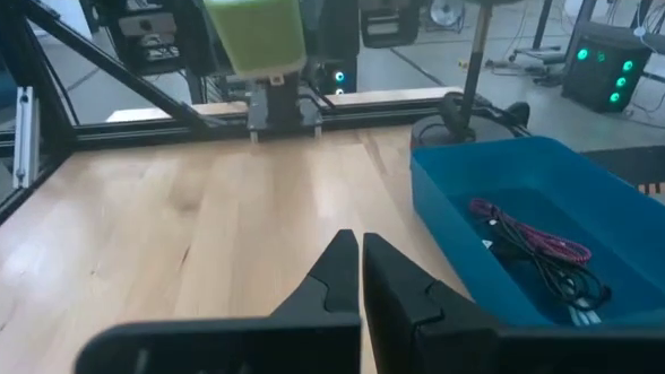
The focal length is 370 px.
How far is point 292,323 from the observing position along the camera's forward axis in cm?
3.7

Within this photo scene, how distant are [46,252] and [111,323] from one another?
15.1cm

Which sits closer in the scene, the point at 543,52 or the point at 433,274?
the point at 433,274

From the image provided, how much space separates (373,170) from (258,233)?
0.197 meters

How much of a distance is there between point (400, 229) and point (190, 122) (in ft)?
1.328

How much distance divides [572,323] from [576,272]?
0.134 feet

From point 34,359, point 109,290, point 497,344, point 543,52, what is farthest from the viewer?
point 543,52

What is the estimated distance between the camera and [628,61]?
9.092 ft

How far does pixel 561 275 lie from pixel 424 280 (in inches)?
11.76

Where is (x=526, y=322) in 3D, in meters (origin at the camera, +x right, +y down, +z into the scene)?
(0.131, 0.091, 0.244)

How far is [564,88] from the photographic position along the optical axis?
334.9cm

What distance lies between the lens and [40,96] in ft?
1.806

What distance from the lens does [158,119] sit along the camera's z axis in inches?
25.90

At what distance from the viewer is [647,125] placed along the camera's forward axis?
275.9 cm

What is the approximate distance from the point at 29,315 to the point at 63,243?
103 millimetres

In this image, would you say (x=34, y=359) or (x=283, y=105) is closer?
(x=34, y=359)

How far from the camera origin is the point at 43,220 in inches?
17.52

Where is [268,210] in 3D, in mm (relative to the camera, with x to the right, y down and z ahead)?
(-78, 29, 449)

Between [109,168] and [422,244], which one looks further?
[109,168]

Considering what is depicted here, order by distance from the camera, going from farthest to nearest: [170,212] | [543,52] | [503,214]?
1. [543,52]
2. [170,212]
3. [503,214]

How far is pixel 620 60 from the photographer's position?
282.1 cm

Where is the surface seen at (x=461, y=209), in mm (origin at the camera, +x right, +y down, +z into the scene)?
(155, 27, 438)

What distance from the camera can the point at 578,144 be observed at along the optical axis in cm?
256.6
